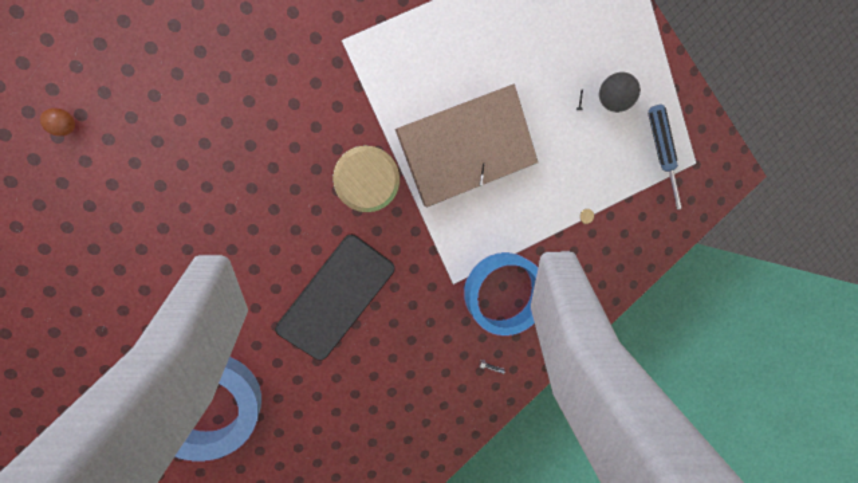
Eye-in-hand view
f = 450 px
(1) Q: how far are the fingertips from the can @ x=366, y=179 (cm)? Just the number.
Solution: 24.9
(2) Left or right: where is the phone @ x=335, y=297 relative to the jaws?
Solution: left
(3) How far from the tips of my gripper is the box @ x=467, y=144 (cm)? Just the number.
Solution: 38.2
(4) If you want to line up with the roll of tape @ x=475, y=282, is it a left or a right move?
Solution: right
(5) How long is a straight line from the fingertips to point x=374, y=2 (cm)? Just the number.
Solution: 42.6
